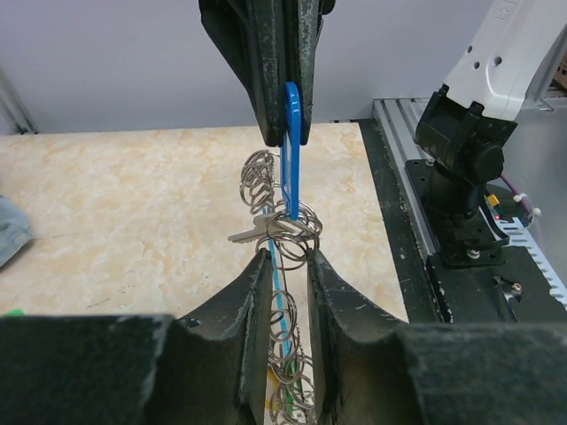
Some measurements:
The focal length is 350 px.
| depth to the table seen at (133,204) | 49.5 centimetres |
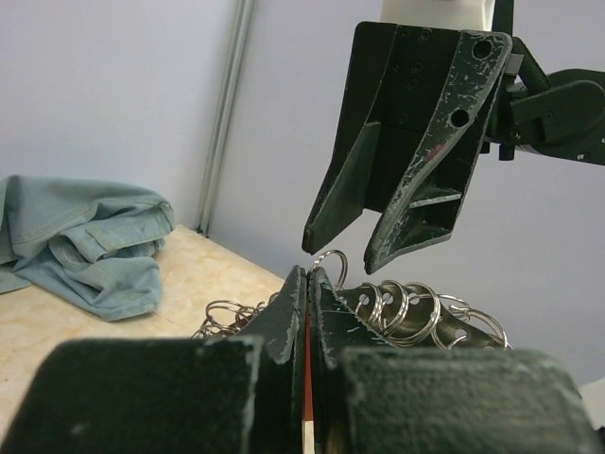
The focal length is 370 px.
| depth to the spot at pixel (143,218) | 63.8 centimetres |
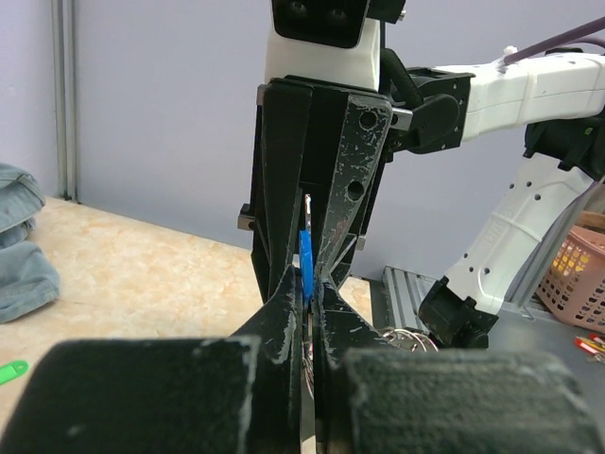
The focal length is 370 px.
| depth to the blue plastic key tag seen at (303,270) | 12.5 centimetres |
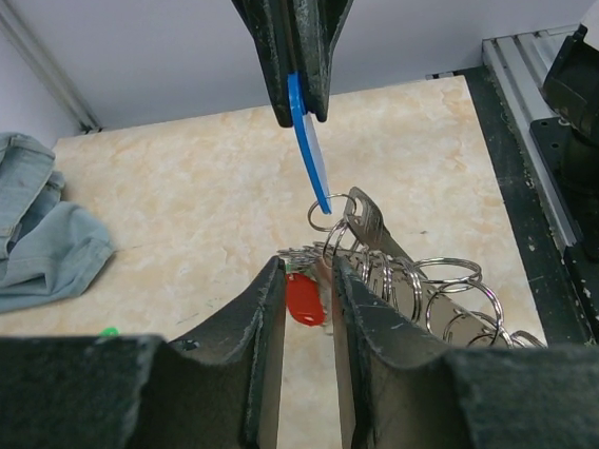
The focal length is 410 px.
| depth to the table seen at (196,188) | 56.7 centimetres |
